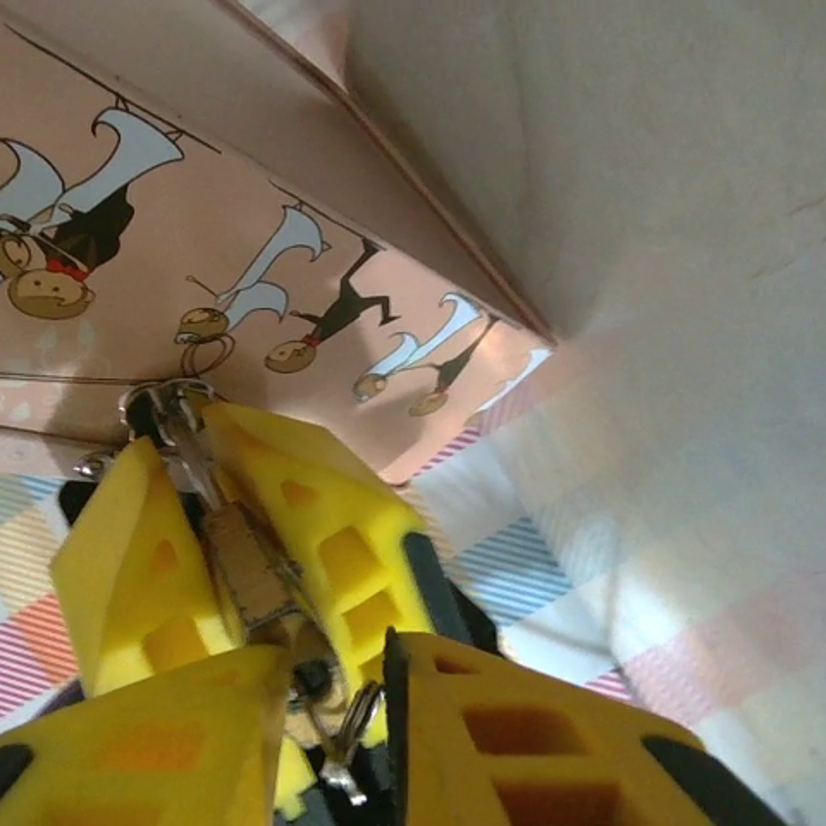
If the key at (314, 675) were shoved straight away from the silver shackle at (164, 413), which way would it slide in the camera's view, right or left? right
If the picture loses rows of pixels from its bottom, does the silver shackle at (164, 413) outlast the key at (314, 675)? yes
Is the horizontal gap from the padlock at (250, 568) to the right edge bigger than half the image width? yes
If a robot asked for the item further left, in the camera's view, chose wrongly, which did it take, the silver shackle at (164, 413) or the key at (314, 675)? the key
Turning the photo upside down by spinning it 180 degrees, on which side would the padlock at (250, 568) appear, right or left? right
